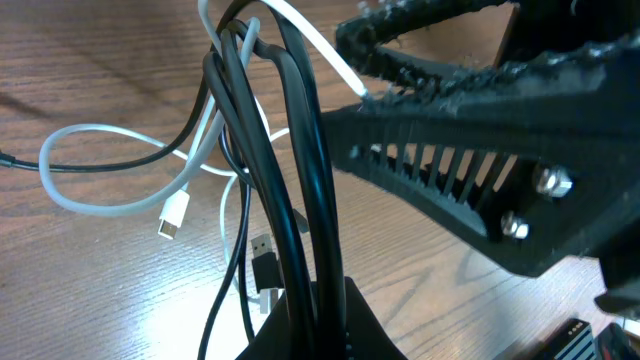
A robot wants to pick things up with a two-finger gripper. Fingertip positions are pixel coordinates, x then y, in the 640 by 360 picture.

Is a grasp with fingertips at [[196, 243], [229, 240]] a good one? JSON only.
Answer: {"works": false, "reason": "finger_hits_object"}

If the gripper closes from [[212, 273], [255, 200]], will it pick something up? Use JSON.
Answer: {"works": true}

